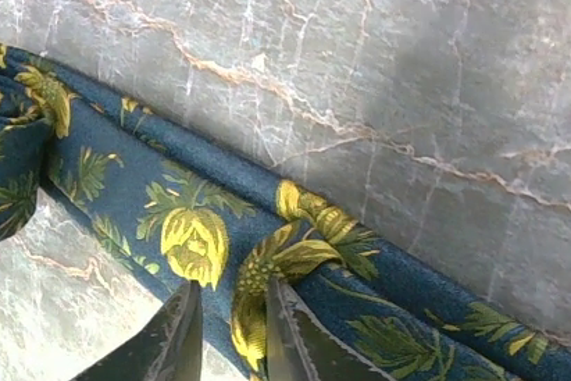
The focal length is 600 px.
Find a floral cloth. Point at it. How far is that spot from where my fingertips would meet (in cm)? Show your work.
Where the fingertips would meet: pixel (233, 295), depth ~ 15.0 cm
Floral cloth: pixel (196, 217), depth ~ 16.1 cm
Forward = object depth - fingertip depth = 16.1 - 15.0 = 1.1 cm
Right of the fingertips ~ -1.0 cm
Down from the fingertips ~ -1.9 cm
Distance = sqrt(forward**2 + right**2 + down**2) = sqrt(1.1**2 + (-1.0)**2 + (-1.9)**2) = 2.4 cm
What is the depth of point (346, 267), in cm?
13.7
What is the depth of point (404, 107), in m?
0.131
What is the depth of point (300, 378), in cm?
9.4
